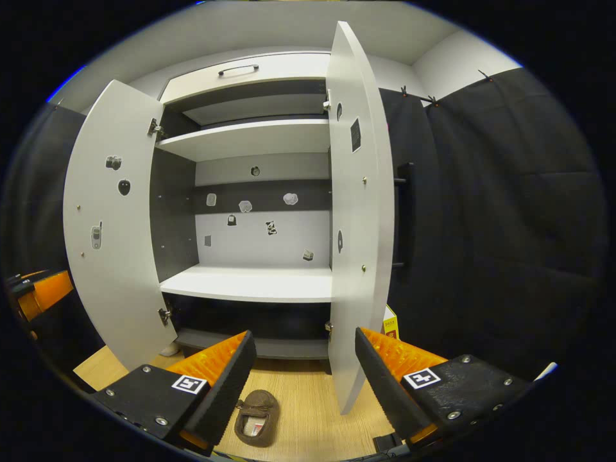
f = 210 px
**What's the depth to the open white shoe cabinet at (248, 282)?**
about 53.7 centimetres

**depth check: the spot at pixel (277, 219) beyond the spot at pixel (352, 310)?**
yes

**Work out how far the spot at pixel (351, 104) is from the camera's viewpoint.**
about 21.4 centimetres

